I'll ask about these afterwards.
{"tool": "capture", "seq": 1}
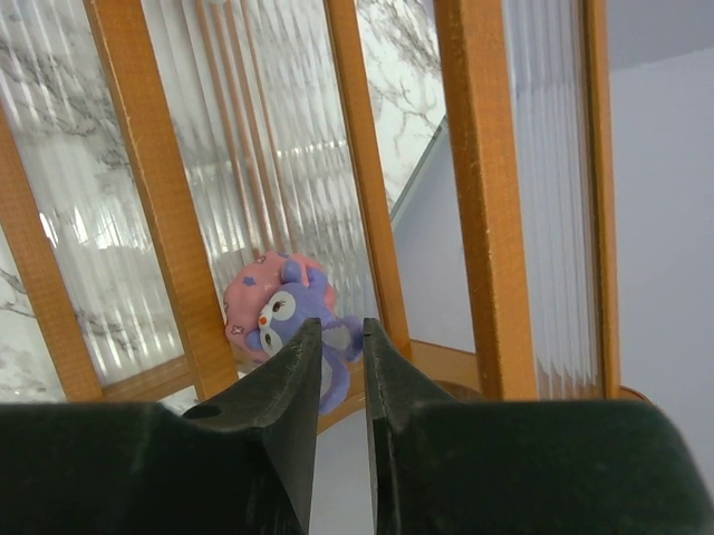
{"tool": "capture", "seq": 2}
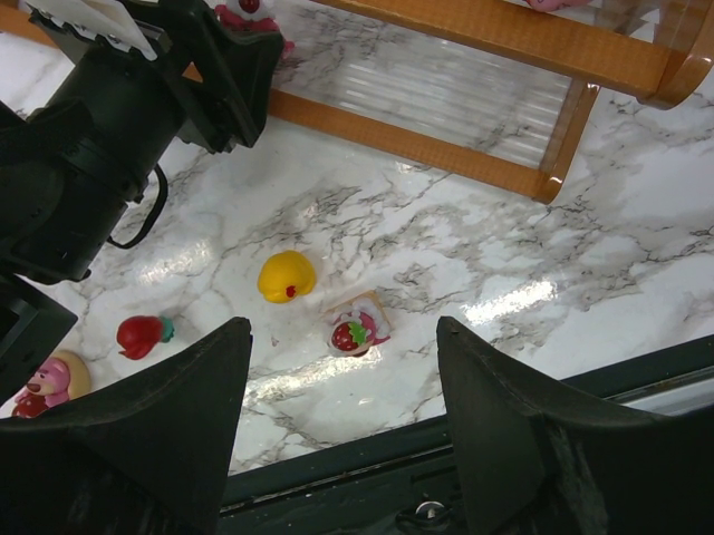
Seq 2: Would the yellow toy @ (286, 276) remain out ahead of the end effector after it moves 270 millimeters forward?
no

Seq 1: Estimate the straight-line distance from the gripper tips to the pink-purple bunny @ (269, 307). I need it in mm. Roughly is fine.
52

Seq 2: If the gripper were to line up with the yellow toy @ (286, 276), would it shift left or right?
left

